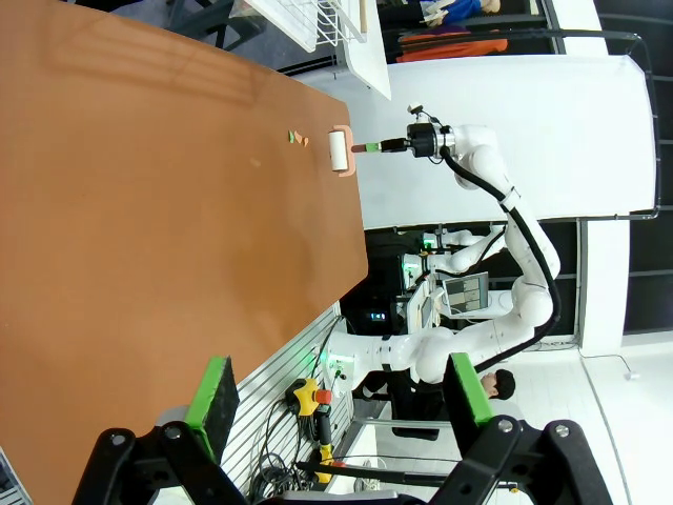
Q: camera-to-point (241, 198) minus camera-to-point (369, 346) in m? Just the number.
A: -0.49
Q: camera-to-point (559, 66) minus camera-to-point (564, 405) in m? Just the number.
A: -1.56
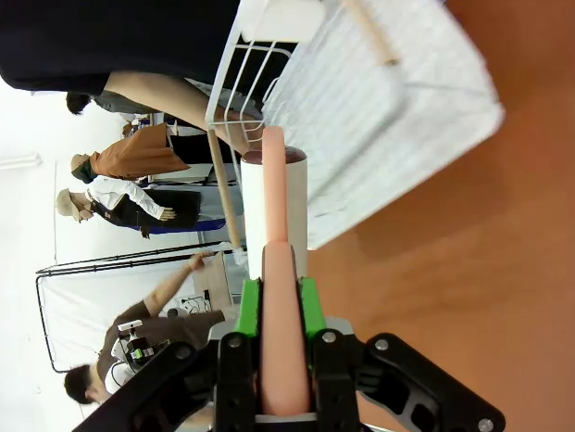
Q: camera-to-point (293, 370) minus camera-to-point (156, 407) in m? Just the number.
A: 0.02
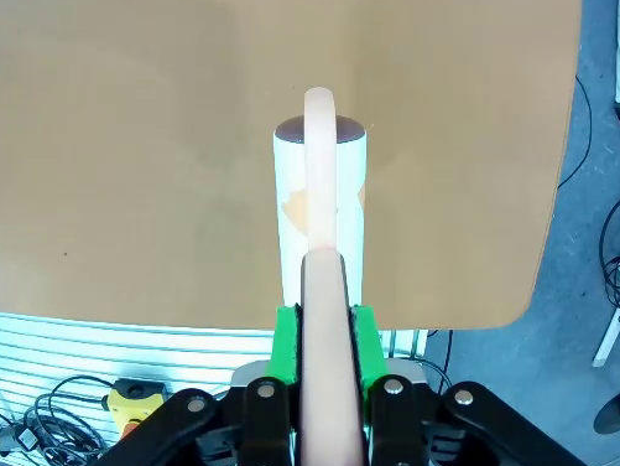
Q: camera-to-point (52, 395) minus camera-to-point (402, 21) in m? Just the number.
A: 0.34
